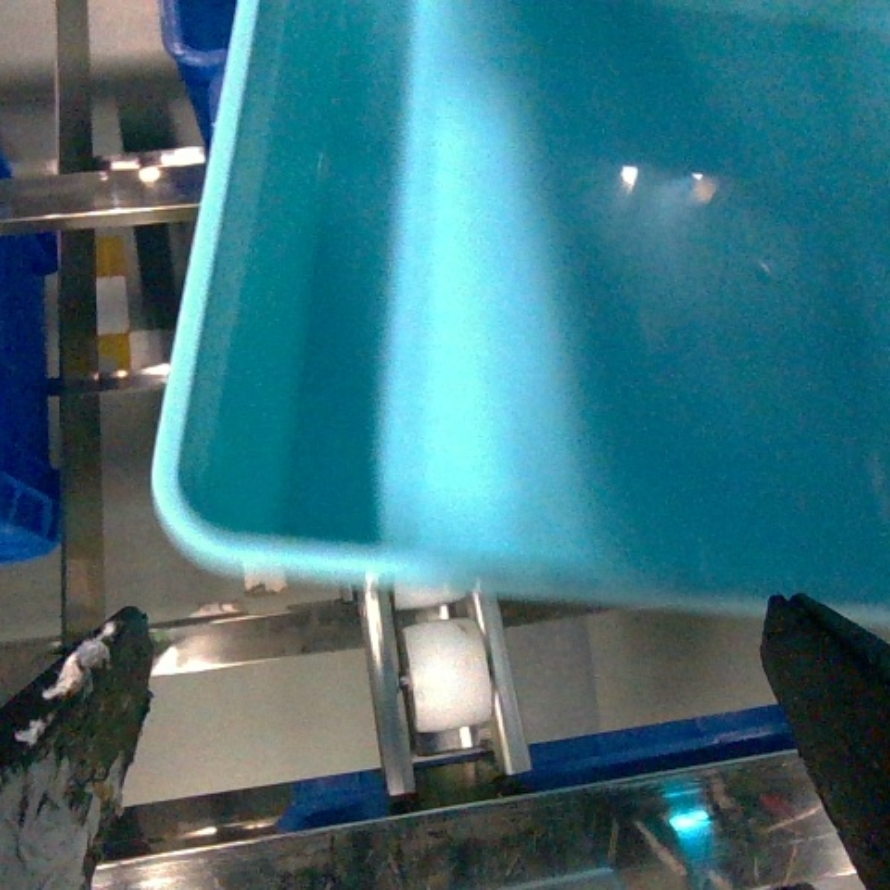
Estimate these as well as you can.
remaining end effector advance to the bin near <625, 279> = 16.6 centimetres
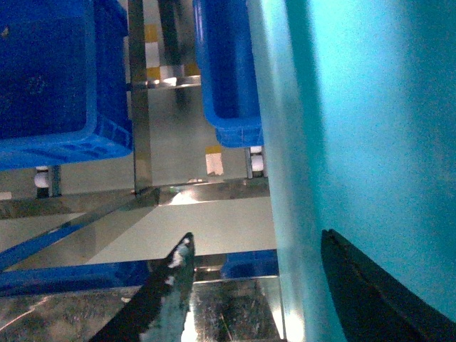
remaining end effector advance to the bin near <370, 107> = 8.0 centimetres
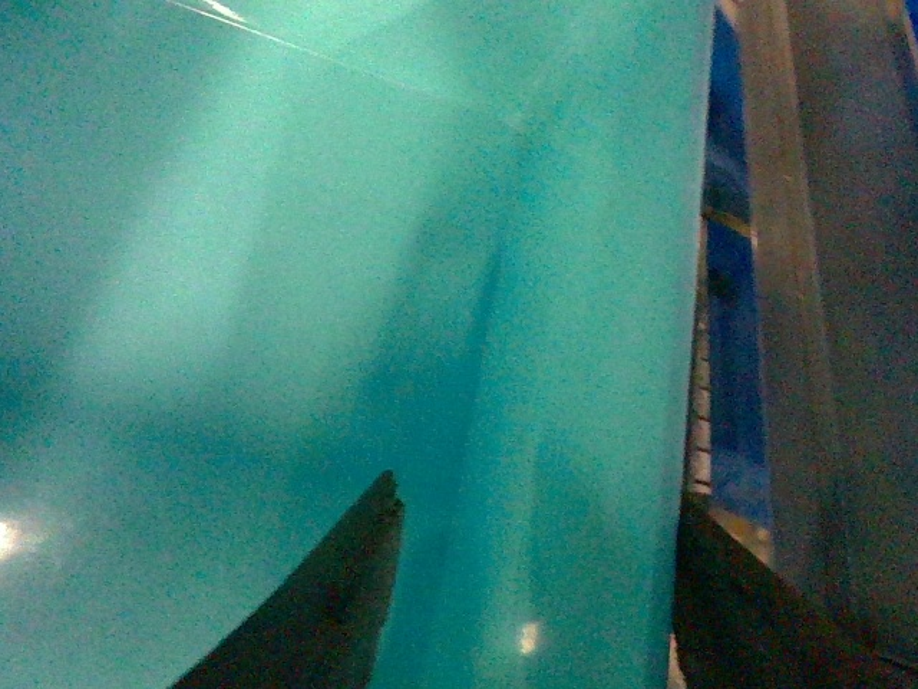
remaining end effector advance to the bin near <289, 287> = 6.9 centimetres
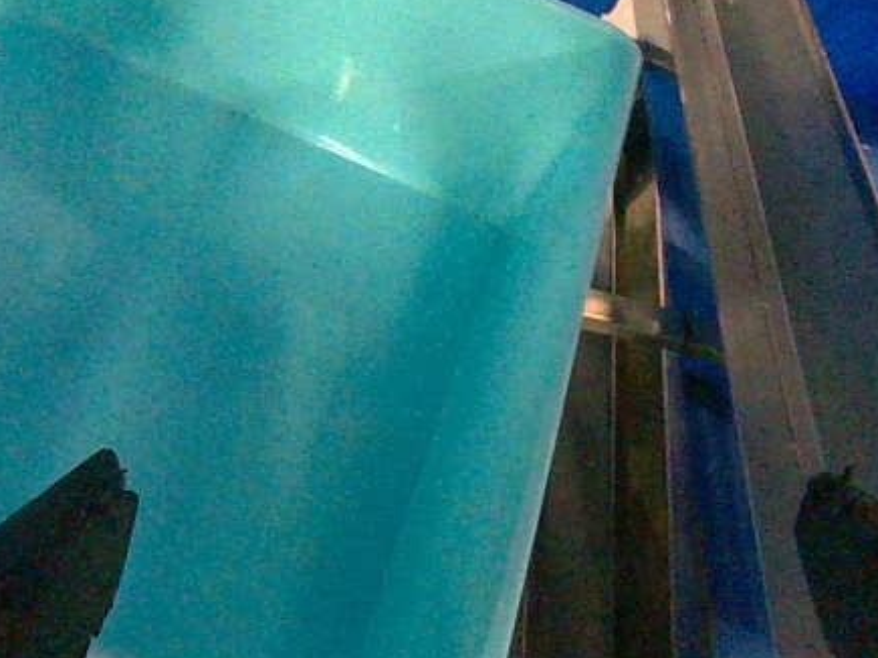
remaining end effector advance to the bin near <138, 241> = 19.4 centimetres
